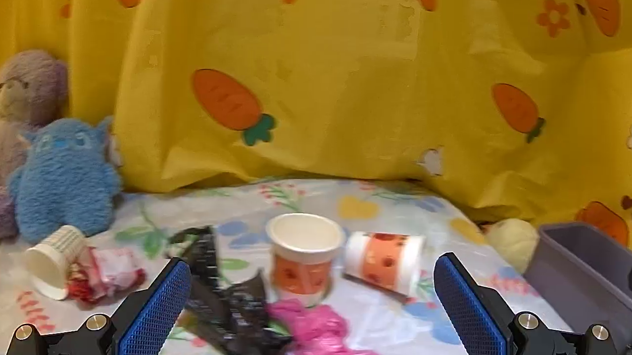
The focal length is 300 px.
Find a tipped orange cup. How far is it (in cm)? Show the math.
Position in the image: (383, 260)
Opposite edges: (375, 286), (387, 232)
Apparent size = √((387 - 375)² + (286 - 232)²) = 55 px
Actual size ≈ 6.0 cm
Depth = focal length × actual size / apparent size = 300 × 6.0 / 55 = 32.7 cm
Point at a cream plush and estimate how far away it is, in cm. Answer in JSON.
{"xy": [512, 240], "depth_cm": 43.9}
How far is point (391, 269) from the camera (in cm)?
29.2
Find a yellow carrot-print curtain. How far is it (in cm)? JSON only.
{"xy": [341, 60], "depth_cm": 40.4}
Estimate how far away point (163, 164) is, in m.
0.406
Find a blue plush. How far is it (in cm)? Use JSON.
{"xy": [64, 178], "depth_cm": 31.6}
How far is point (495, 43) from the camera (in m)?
0.455
